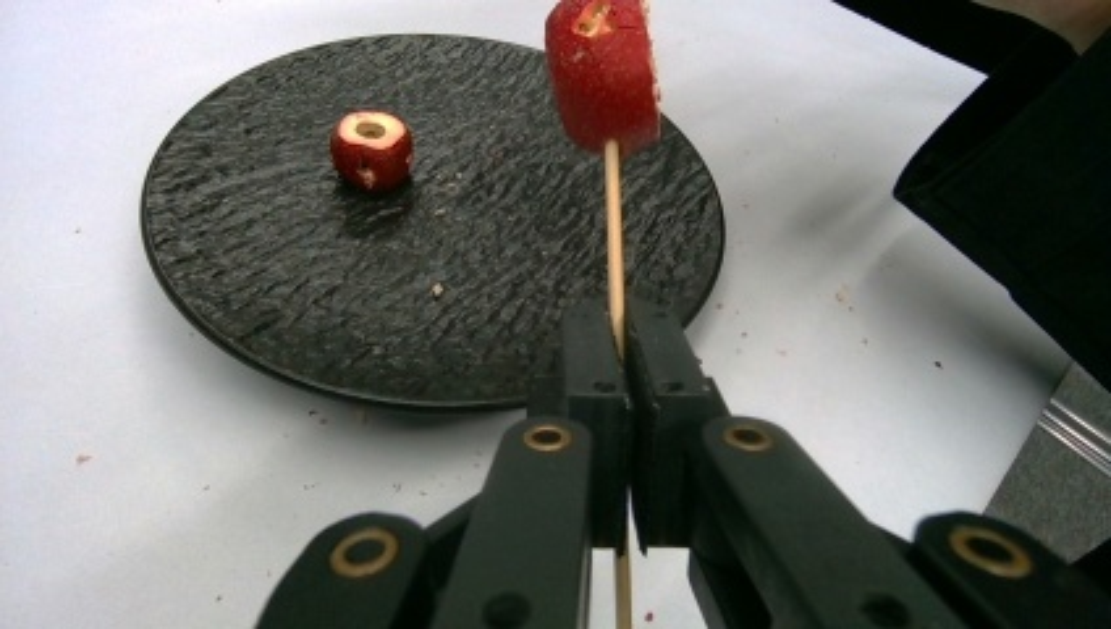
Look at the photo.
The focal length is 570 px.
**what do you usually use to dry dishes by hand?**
A dish towel

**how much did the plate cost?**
Can't tell from a photo

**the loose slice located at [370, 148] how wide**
2.9cm.

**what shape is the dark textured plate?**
Round

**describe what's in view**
A black gripper holds a wooden skewer with a red piece on its tip, next to a dark textured plate with another red piece on it, on a white surface.

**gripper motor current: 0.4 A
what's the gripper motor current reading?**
The gripper motor current is 0.4 A.

